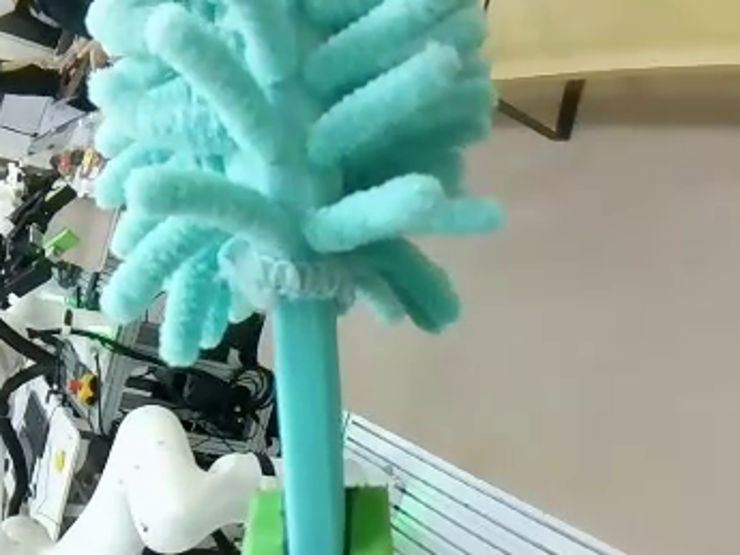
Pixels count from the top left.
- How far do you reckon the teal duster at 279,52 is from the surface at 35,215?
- Approximately 35.9 inches.
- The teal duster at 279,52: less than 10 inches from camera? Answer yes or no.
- Yes.
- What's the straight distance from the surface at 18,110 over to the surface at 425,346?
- Approximately 238.3 inches.
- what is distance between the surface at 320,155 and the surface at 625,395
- Approximately 27.4 inches.
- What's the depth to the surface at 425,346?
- Approximately 39.7 inches.
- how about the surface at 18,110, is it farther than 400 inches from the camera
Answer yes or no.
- No.
